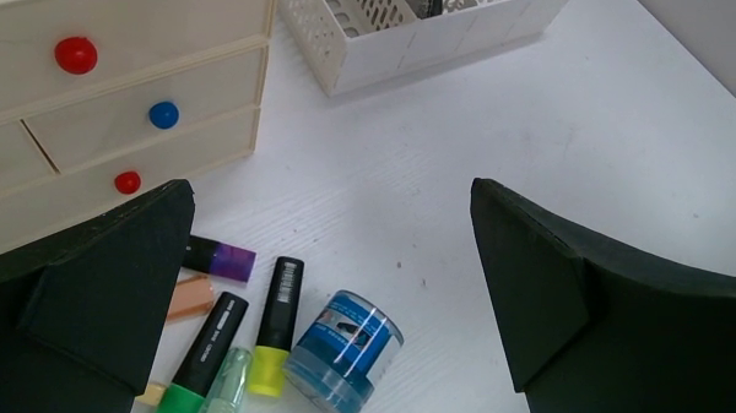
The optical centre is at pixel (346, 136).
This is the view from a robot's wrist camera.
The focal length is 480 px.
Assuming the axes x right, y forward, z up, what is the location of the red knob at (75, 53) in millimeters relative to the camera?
(-133, 234, 41)
